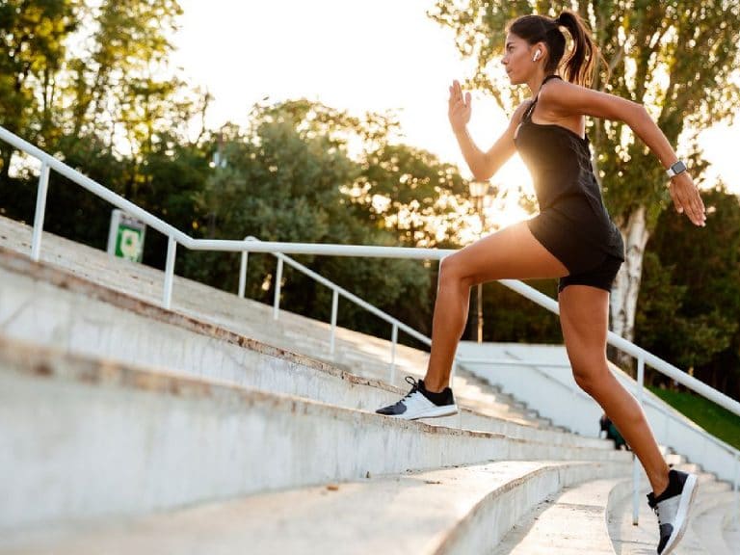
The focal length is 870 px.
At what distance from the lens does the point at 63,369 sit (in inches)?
45.5

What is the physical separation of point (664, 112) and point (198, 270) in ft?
38.9

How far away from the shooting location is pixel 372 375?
10.1 m

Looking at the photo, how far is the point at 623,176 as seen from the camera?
61.1 feet

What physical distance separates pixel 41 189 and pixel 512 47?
107 inches

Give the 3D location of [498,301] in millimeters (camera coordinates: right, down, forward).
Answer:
(4729, 868, 32082)

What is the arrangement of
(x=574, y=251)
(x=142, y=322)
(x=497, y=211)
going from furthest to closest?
1. (x=497, y=211)
2. (x=574, y=251)
3. (x=142, y=322)

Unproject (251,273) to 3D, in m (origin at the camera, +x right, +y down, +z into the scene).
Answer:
(-2.96, -0.11, 21.85)

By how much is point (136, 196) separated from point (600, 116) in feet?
82.5

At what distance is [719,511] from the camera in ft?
38.9

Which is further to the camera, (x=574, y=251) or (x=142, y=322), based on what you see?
(x=574, y=251)

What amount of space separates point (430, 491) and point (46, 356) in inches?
57.8

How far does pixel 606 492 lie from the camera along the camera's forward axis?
5.44 metres

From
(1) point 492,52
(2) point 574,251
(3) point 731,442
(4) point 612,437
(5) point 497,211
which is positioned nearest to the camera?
(2) point 574,251

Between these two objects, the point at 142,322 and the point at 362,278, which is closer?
the point at 142,322

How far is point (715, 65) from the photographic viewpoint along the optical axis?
18211 mm

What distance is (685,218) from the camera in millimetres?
31487

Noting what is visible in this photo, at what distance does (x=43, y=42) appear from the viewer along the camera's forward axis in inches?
1111

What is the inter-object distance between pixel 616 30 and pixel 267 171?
399 inches

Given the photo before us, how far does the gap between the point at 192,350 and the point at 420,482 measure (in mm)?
793

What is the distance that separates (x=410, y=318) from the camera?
2982cm

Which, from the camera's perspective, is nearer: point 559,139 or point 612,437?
point 559,139

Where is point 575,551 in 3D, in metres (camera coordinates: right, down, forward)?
(0.66, 0.88, 2.81)
